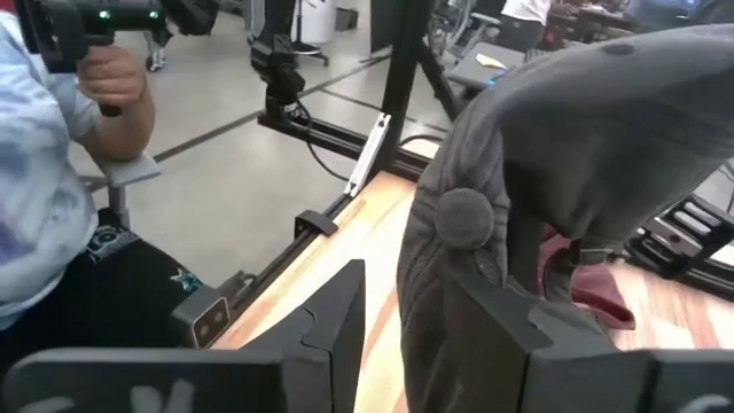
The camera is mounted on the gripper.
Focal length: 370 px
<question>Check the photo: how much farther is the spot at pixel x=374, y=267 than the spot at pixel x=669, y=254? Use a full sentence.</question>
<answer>With the spot at pixel x=669, y=254 set to zero depth, the spot at pixel x=374, y=267 sits at 24.5 cm.</answer>
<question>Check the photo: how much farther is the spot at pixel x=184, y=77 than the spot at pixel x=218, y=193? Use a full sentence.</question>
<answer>With the spot at pixel x=218, y=193 set to zero depth, the spot at pixel x=184, y=77 sits at 115.7 cm.</answer>
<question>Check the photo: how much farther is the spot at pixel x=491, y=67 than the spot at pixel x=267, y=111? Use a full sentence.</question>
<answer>With the spot at pixel x=267, y=111 set to zero depth, the spot at pixel x=491, y=67 sits at 42.4 cm.</answer>
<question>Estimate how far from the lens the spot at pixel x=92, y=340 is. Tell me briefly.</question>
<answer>The spot at pixel x=92, y=340 sits 62.3 cm from the camera.</answer>
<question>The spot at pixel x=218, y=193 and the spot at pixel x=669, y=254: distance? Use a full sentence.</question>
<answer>The segment joining the spot at pixel x=218, y=193 and the spot at pixel x=669, y=254 has a length of 195.9 cm.</answer>
